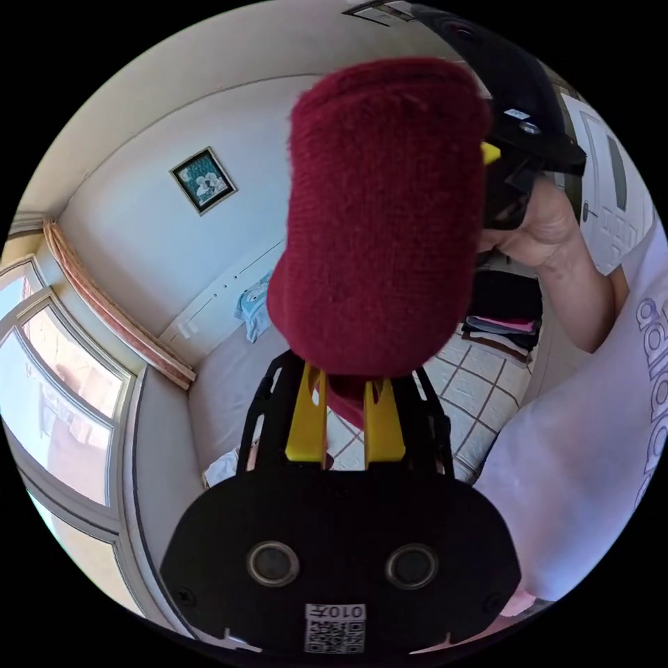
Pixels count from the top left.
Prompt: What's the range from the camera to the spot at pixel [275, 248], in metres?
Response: 2.06 m

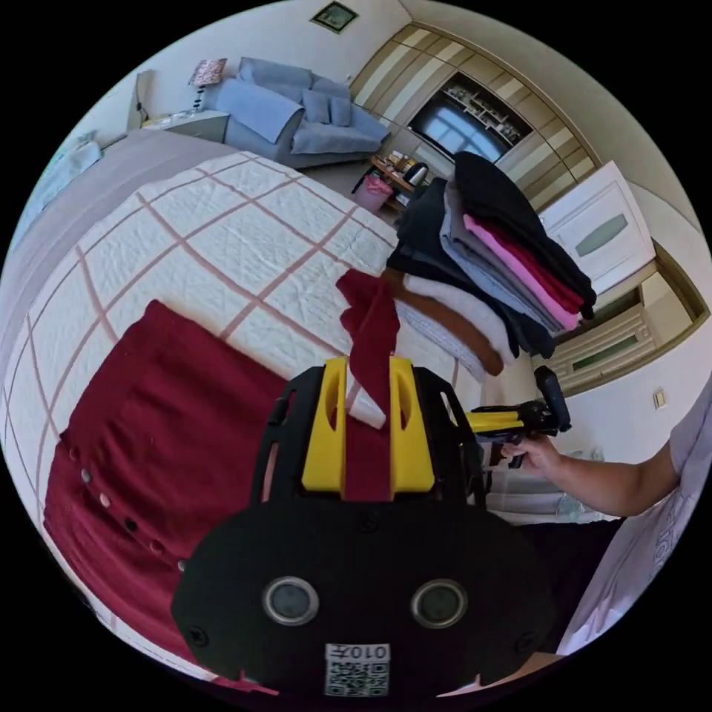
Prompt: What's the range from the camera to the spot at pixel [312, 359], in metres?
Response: 0.30 m

